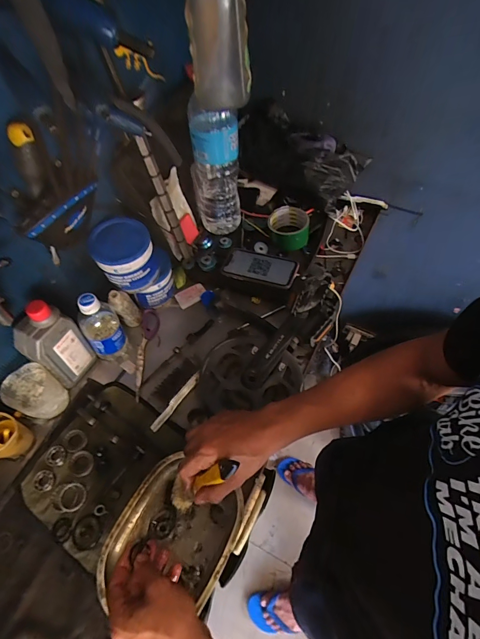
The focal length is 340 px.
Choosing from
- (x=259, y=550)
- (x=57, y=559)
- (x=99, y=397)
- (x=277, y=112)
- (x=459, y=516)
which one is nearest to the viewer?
(x=459, y=516)

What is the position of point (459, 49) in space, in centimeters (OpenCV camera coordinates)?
(33.1, -40.6, 50.8)

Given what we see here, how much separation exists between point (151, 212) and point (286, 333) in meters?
0.341

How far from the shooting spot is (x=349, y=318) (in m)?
1.272

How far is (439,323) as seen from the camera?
1.055 meters

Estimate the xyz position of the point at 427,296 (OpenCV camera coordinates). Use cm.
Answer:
(56.3, -6.9, 101.3)

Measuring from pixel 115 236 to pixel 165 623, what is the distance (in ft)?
1.735

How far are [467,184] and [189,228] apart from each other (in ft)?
2.152

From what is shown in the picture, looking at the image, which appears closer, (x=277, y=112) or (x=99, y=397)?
(x=99, y=397)

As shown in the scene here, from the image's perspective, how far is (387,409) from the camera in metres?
0.431

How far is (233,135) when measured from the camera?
2.012 feet

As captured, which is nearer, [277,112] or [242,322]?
[242,322]

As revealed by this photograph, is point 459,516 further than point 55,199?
No

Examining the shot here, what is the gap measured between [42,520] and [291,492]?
97.1 cm

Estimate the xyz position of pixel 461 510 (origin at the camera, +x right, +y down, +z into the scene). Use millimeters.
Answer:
(146, 126, 223)

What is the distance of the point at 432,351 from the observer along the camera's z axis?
1.358 ft

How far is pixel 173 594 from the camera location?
0.366 m

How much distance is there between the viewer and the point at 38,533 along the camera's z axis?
1.632 feet

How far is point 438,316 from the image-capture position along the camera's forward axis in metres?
1.043

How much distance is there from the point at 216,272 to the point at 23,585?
587 millimetres

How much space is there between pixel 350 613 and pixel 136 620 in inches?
9.67

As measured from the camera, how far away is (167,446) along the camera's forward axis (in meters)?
0.563

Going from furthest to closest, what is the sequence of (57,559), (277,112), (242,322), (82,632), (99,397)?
1. (277,112)
2. (242,322)
3. (99,397)
4. (57,559)
5. (82,632)
